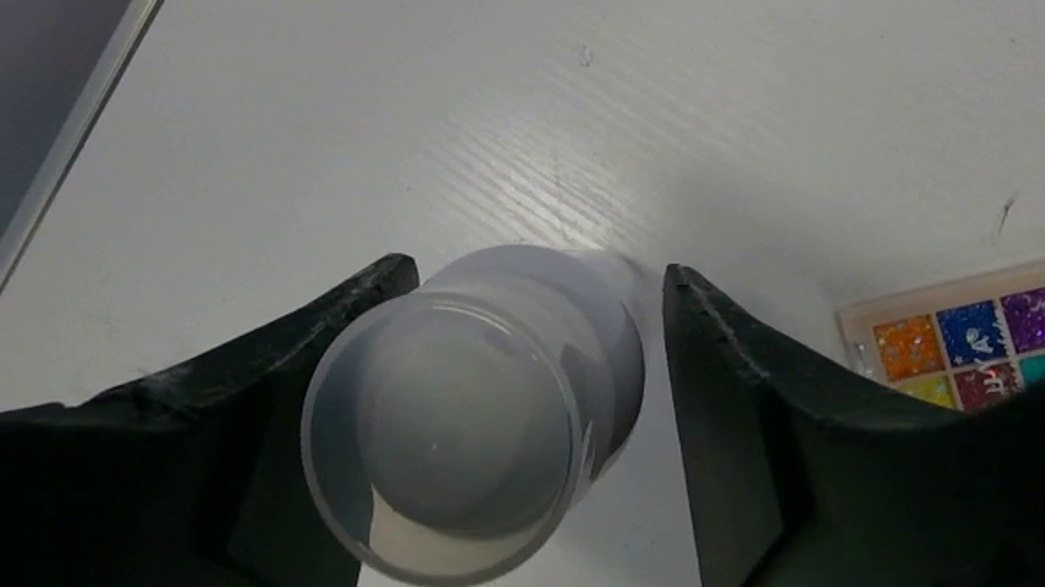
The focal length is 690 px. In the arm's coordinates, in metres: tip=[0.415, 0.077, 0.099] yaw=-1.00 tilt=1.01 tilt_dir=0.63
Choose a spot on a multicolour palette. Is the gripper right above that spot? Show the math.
Multicolour palette: at (959, 345)
Going straight down, the gripper lands at: (534, 278)
Offset right in the image: about 0.120 m
Offset up in the image: about -0.019 m
Image right, in the arm's axes = (cos(yaw), sin(yaw)) = (cos(-1.00), sin(-1.00)) = (0.540, -0.841)
Image up, in the arm's axes = (-sin(yaw), cos(yaw)) = (0.841, 0.540)
Move = offset right * image right + offset up * image up = 0.120 * (0.540, -0.841) + (-0.019) * (0.841, 0.540) = (0.049, -0.111) m
Target = tip + move = (0.415, 0.077) + (0.049, -0.111) = (0.464, -0.034) m
Distance to move = sqrt(0.049^2 + (-0.111)^2) = 0.121 m
Lined up (within 0.02 m)? 0.121 >= 0.02, so no
